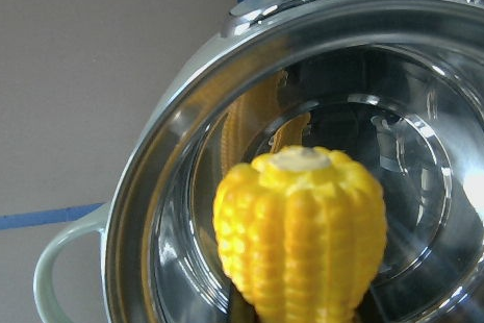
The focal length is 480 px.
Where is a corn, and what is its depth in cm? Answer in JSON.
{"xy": [300, 223], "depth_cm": 12.7}
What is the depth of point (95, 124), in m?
0.327
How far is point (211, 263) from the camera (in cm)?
26.8
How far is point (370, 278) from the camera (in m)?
0.138
